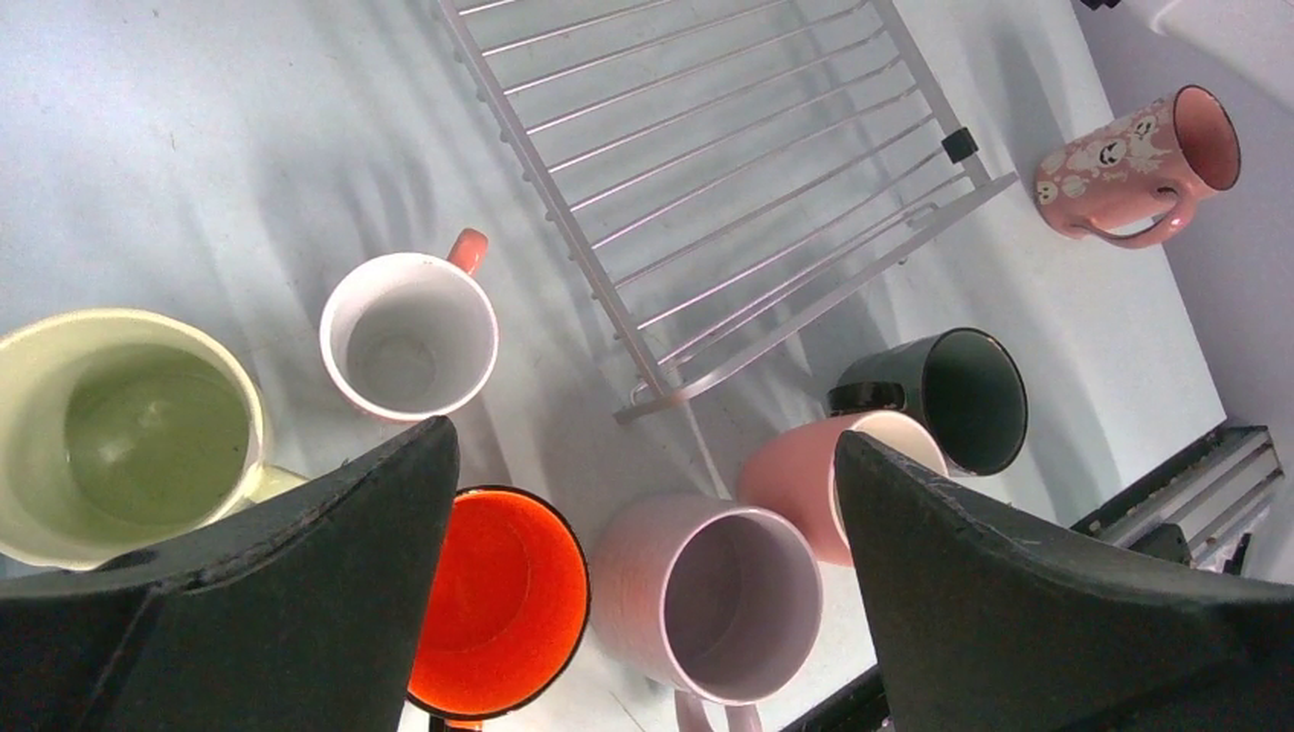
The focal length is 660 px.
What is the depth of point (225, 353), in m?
0.23
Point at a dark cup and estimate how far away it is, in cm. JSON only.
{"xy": [945, 377], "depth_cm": 43.4}
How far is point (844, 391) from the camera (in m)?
0.39
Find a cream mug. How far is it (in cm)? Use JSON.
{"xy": [131, 410], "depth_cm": 28.8}
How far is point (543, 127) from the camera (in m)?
0.40
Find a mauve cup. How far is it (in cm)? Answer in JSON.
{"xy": [707, 583], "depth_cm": 38.6}
